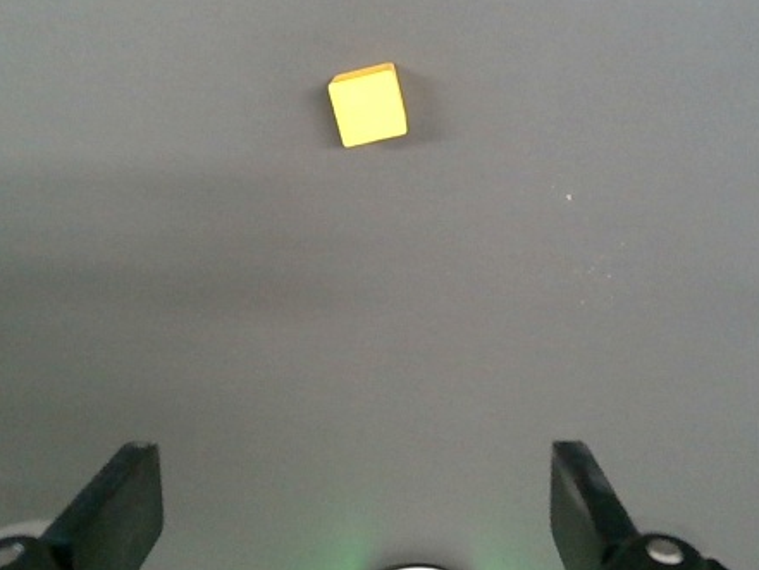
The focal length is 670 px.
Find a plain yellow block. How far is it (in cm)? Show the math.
Location: (369, 105)
Opposite edges: (334, 113), (401, 97)
Size in the image = √((401 − 334)² + (113 − 97)²) = 69 px
Actual size ≈ 5.2 cm
Distance from the camera = focal length × actual size / size in the image = 670 × 5.2 / 69 = 50.5 cm
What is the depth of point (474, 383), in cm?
64.1
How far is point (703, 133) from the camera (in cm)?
55.7
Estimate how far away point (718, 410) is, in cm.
64.7
